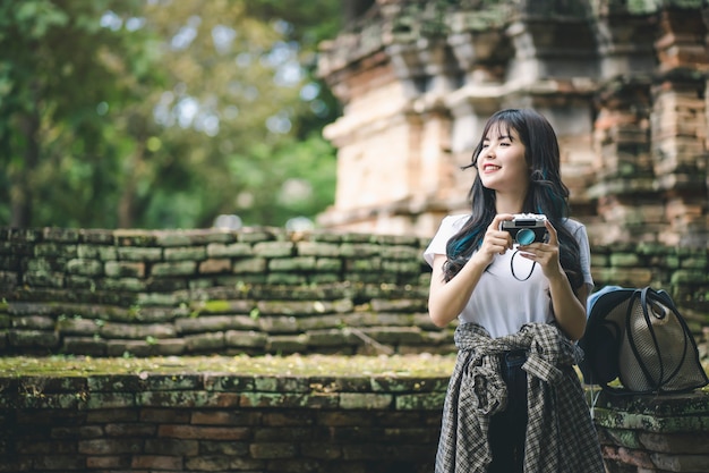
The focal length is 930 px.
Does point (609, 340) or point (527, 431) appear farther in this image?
point (609, 340)

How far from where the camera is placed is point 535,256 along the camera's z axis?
109 inches

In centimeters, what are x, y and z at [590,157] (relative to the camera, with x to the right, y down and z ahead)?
(240, -80, 947)

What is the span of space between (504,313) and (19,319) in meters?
3.76

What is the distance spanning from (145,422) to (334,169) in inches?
579

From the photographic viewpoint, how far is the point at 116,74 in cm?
1357

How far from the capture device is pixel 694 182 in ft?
28.6

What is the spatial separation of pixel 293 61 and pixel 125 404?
16436mm

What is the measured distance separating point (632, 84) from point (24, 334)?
624 cm

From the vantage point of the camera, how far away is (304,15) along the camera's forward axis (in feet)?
68.0

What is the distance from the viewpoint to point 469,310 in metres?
3.00

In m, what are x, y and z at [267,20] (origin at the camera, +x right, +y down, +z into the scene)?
(-1.92, -4.77, 20.67)

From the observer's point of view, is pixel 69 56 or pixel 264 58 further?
pixel 264 58

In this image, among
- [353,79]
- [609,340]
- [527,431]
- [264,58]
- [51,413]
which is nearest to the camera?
[527,431]

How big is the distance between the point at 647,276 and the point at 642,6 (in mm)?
3329

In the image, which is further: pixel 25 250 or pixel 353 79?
pixel 353 79

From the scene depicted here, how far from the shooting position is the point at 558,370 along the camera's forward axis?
2855 millimetres

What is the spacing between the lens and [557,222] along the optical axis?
119 inches

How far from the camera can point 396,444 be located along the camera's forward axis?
15.3ft

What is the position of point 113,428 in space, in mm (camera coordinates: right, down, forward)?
(-1170, 931, 4539)

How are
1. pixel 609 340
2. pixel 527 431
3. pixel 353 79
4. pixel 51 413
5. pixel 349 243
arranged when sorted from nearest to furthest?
pixel 527 431 → pixel 609 340 → pixel 51 413 → pixel 349 243 → pixel 353 79

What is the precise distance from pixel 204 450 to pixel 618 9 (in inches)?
261

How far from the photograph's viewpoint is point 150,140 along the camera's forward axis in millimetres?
18844
